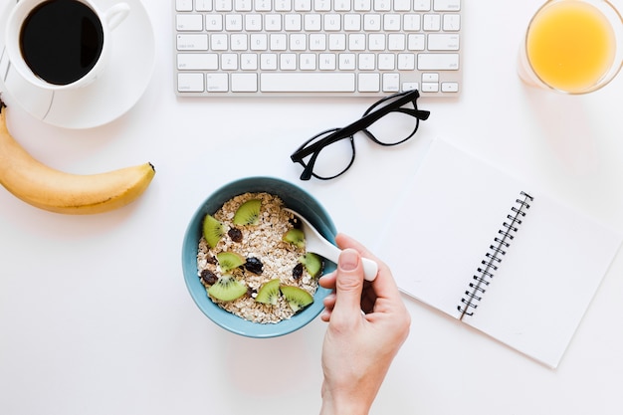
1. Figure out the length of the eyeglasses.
13.4 cm
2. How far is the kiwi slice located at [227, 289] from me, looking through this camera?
80.8 cm
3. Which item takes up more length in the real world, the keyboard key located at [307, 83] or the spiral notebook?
The spiral notebook
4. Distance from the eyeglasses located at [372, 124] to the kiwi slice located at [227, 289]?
21.4 cm
